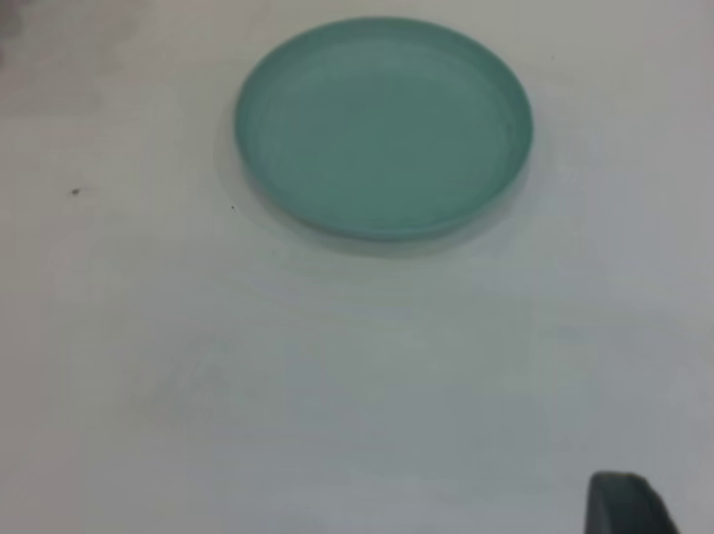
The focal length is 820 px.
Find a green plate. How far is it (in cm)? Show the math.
Pixel: (383, 127)
Edge pixels: (236, 128), (531, 128)
Size in the image = 531 − 236 = 295 px
True size ≈ 20.2 cm
Depth = focal length × true size ÷ size in the image = 820 × 20.2 ÷ 295 = 56.1 cm
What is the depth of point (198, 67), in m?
0.606
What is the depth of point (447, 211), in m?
0.536
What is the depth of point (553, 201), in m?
0.547
